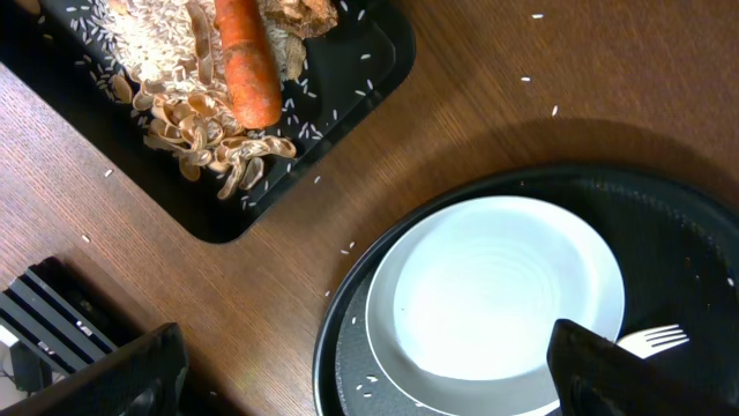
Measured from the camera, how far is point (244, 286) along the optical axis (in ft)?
0.986

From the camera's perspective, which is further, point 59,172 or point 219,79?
point 59,172

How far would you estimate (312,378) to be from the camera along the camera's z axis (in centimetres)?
32.2

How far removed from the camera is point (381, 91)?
251mm

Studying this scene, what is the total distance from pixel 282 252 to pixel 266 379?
12.1 centimetres

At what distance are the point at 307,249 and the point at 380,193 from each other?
71mm

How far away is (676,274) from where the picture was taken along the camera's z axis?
277mm

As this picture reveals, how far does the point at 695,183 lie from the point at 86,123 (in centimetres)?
42.6

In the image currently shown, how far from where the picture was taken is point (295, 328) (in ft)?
1.015

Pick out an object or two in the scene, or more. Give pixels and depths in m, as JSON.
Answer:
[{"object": "flat black tray", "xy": [345, 80], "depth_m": 0.251}, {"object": "white round plate", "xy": [497, 288], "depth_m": 0.287}, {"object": "white plastic fork", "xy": [652, 339], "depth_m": 0.292}, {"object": "round black tray", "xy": [693, 231], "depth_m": 0.267}, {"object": "orange carrot", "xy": [246, 64], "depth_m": 0.217}]

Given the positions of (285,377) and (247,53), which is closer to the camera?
(247,53)

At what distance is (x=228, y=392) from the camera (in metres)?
0.330

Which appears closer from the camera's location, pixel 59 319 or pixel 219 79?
pixel 219 79

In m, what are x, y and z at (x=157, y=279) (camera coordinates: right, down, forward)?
(-0.173, 0.057, 0.302)

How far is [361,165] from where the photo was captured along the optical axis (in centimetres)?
27.0

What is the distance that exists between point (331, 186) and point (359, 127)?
47 millimetres

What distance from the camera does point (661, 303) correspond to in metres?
0.284

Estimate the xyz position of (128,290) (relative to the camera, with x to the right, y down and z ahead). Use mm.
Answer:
(-200, 67, 306)
